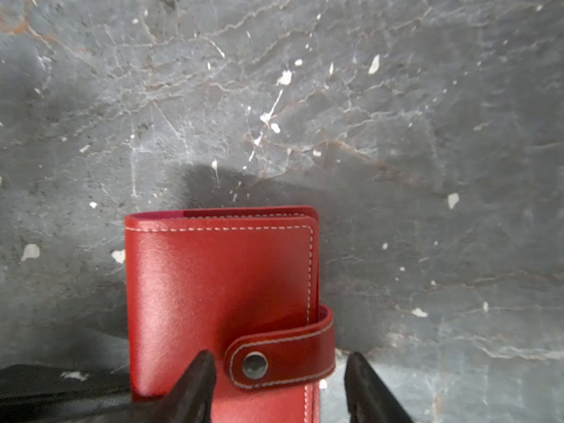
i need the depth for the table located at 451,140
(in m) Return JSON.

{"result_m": 0.109}

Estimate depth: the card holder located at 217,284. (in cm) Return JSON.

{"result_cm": 9.7}

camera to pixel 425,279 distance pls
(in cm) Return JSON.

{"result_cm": 11.5}

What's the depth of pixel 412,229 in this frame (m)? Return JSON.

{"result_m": 0.114}

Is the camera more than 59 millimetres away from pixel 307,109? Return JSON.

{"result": true}

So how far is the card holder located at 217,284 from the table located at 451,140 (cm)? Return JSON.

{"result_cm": 10.8}

